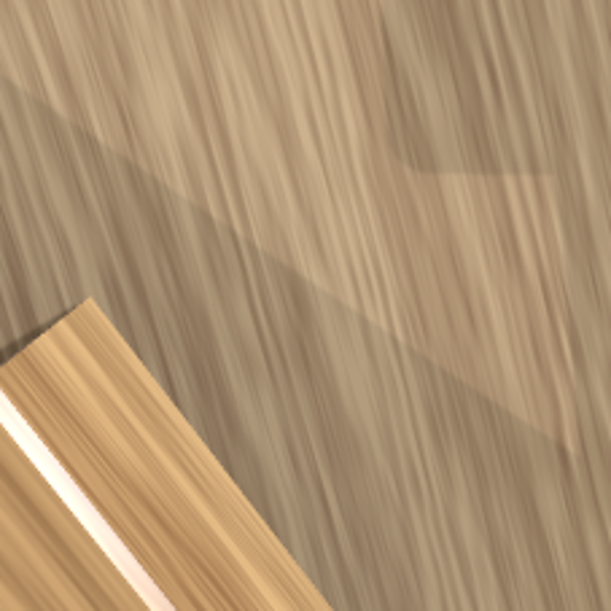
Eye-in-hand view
[INFO] camera range to the spot at <92, 566>: 122 millimetres.
[INFO] the spot at <181, 227> to the spot at <601, 141> dist: 44 millimetres.
[INFO] estimated depth of the spot at <566, 397>: 145 millimetres.
